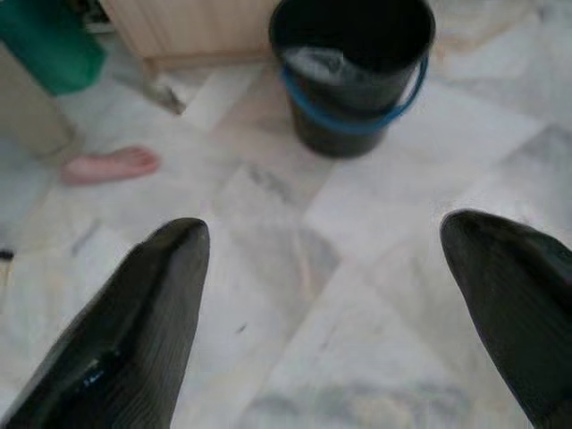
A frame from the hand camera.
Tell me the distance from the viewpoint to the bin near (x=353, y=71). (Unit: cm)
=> 84.1 centimeters.
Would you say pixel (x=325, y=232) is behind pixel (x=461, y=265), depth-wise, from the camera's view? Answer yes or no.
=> Yes.
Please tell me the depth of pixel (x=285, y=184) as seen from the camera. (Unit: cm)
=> 82.6 centimeters.
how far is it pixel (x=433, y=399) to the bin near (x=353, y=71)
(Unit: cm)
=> 70.2 centimeters.
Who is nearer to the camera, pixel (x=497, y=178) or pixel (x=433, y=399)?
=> Pixel (x=433, y=399).
